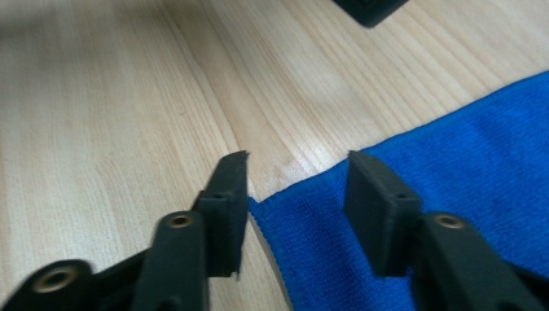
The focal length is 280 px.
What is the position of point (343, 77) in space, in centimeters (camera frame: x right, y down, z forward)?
(3.8, -4.3, 15.5)

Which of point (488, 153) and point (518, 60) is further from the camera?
point (518, 60)

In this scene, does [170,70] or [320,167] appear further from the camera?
[170,70]

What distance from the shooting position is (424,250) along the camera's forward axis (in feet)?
0.210

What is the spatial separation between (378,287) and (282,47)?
132 millimetres

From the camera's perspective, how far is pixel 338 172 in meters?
0.131

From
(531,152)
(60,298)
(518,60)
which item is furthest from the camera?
(518,60)

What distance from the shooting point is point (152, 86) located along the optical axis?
6.11 inches

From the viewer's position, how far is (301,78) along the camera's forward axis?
0.155 metres

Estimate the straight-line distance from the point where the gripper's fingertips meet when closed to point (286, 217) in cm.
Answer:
2.3

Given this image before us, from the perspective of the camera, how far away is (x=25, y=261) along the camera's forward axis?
11.9 cm

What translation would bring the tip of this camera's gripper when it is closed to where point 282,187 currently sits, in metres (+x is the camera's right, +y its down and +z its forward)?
(-0.005, 0.008, 0.017)

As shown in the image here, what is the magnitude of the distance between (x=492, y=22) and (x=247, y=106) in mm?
157

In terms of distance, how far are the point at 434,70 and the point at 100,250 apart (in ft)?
0.621

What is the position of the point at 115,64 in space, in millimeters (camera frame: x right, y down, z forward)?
(-92, -53, 162)

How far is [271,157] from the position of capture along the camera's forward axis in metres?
0.136

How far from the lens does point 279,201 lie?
0.126m

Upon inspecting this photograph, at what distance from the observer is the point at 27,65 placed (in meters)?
0.163

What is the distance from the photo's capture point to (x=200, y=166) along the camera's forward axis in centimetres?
13.5

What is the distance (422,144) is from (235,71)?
0.344 ft

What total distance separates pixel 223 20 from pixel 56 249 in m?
0.150

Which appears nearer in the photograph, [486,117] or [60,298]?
[60,298]

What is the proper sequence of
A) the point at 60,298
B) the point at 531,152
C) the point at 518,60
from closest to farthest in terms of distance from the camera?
the point at 60,298 → the point at 531,152 → the point at 518,60

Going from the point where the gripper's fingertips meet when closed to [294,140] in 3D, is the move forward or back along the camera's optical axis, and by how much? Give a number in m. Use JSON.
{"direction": "forward", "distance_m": 0.027}

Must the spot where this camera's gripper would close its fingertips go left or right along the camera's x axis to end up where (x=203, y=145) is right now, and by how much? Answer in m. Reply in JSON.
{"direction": "left", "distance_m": 0.043}

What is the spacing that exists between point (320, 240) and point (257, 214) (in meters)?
0.029

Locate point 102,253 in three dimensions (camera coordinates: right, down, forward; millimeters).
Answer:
(-73, 42, 120)
